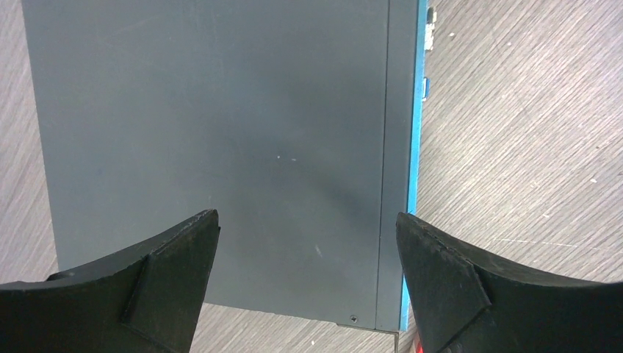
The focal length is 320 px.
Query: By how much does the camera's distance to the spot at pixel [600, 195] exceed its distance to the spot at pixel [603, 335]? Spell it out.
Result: One hundred fifty-four millimetres
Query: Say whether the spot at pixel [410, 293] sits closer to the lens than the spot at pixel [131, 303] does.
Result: Nope
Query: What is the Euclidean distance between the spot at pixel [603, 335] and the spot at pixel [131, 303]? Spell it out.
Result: Ninety-four millimetres
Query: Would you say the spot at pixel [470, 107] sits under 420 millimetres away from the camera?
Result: Yep
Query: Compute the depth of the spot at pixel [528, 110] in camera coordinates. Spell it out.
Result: Two hundred five millimetres
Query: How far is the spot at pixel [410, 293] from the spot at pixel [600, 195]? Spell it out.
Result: One hundred sixty-eight millimetres
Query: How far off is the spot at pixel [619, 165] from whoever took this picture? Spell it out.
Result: One hundred ninety-seven millimetres
